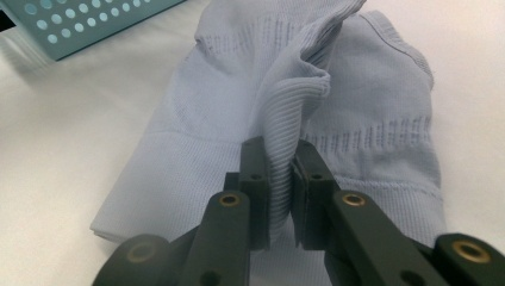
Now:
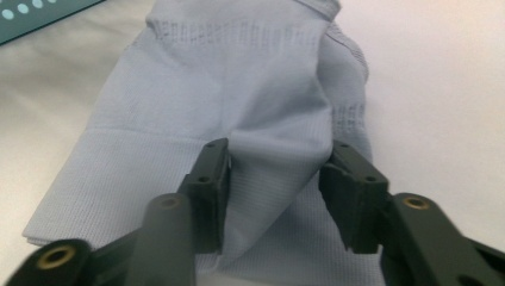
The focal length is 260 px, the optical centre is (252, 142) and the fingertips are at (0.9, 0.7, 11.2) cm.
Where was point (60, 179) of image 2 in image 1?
[122, 178]
